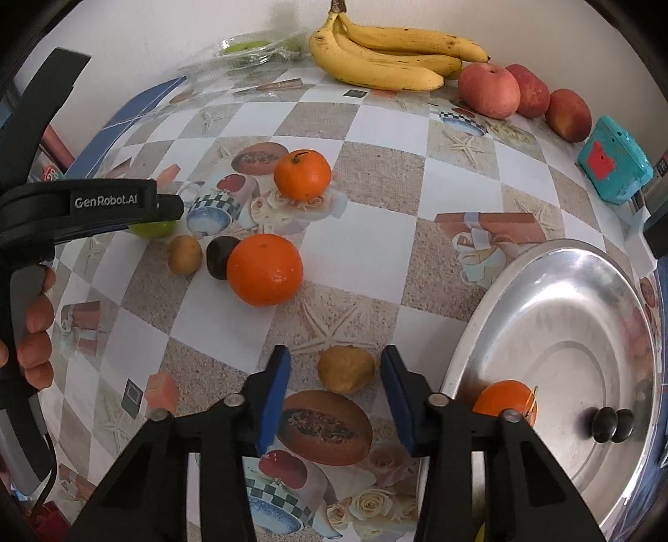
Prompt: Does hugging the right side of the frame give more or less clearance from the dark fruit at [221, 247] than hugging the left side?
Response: more

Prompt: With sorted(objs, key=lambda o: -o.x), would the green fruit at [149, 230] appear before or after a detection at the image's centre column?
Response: after

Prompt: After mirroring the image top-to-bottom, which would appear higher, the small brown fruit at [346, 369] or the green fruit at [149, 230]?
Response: the small brown fruit

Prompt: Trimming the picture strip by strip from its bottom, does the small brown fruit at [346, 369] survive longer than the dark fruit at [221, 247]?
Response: no

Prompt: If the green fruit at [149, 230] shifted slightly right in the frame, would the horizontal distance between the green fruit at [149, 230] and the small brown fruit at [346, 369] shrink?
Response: yes

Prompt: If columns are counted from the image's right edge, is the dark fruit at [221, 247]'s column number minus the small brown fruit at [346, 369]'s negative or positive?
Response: positive

